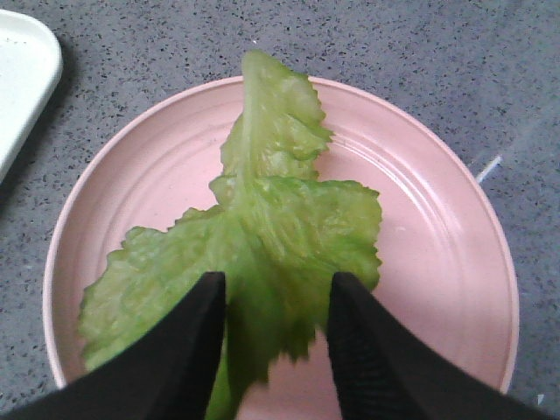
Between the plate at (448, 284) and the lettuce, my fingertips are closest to the lettuce.
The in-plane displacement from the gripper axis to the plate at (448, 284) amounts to 81 mm to the right and 42 mm down.
